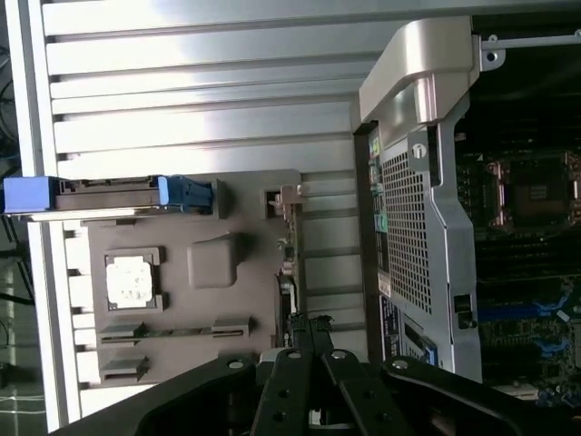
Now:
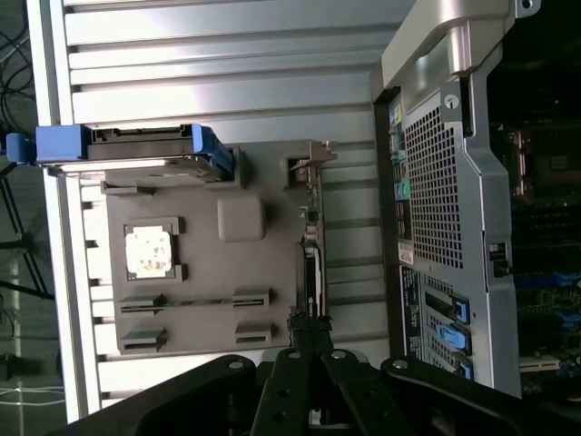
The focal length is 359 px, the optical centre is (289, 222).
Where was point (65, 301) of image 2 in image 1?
[47, 329]
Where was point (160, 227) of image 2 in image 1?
[140, 258]
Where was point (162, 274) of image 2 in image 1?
[143, 304]
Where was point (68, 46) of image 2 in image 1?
[50, 76]
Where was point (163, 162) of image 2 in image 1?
[133, 211]
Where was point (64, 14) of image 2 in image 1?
[46, 45]
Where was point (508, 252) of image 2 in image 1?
[473, 304]
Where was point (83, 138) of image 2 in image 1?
[52, 189]
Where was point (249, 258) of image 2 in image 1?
[230, 287]
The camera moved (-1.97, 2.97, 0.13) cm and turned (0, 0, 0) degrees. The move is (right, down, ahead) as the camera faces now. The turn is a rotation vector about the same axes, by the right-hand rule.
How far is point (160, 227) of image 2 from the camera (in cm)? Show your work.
In image 1: (140, 258)
Lens distortion: small
Corrected for the turn = (140, 258) rotated by (0, 0, 0) degrees = (140, 258)
Disparity in y = 258 − 227 = 31 px
Pixels from centre = 258 − 222 = 36 px
Depth = (focal length × move down − pixels from centre × move ahead) / disparity = (359 × 2.97 − 36 × 0.13) / 31 = (1066.23 − 4.68) / 31 = 1061.55 / 31 = 34.2 cm
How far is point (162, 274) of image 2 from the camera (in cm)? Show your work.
In image 1: (143, 304)
Lens distortion: small
Corrected for the turn = (143, 304) rotated by (0, 0, 0) degrees = (143, 304)
Disparity in y = 304 − 274 = 30 px
Pixels from centre = 304 − 222 = 82 px
Depth = (focal length × move down − pixels from centre × move ahead) / disparity = (359 × 2.97 − 82 × 0.13) / 30 = (1066.23 − 10.66) / 30 = 1055.57 / 30 = 35.2 cm
